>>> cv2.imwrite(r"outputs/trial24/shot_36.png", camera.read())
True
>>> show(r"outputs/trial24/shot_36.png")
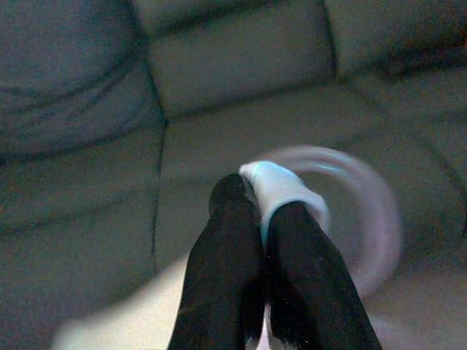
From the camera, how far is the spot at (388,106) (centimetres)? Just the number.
68.0
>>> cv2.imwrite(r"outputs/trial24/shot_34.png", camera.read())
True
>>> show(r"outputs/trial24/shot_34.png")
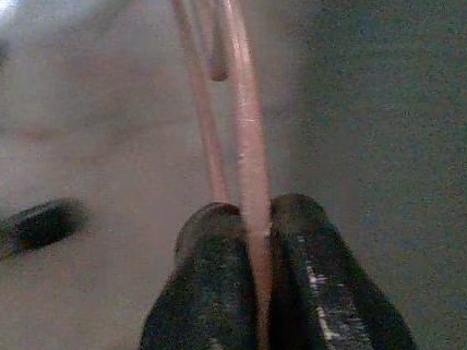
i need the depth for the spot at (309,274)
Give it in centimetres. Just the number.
6.5
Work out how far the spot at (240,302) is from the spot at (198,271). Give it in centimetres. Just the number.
0.8
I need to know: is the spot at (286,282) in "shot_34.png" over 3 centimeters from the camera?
yes
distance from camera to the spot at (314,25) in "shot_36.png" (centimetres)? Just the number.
82.4
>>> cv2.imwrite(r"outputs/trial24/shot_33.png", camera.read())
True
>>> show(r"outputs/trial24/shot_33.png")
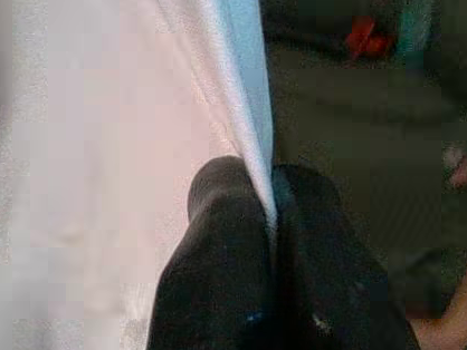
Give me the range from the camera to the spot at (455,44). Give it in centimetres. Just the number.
95.1
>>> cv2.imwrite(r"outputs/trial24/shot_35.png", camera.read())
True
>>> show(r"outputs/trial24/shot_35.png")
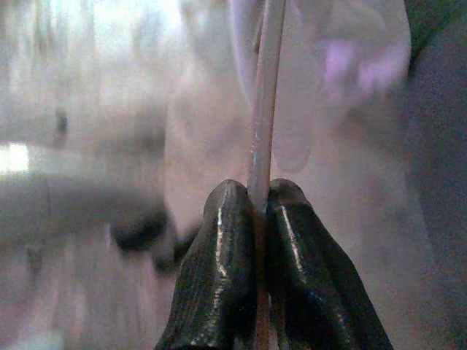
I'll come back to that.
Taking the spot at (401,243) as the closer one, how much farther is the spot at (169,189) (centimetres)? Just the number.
18.9
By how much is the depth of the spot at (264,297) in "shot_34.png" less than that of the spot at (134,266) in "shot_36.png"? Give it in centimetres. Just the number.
41.5
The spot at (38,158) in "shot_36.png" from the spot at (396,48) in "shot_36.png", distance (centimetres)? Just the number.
106.2
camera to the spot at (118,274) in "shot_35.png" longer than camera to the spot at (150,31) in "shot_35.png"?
no
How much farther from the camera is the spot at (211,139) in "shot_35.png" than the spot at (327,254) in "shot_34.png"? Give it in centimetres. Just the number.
75.7
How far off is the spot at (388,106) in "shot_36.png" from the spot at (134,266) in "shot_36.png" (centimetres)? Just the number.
64.3
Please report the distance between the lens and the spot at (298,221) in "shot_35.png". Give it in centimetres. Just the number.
6.8
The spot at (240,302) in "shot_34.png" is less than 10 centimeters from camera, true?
yes
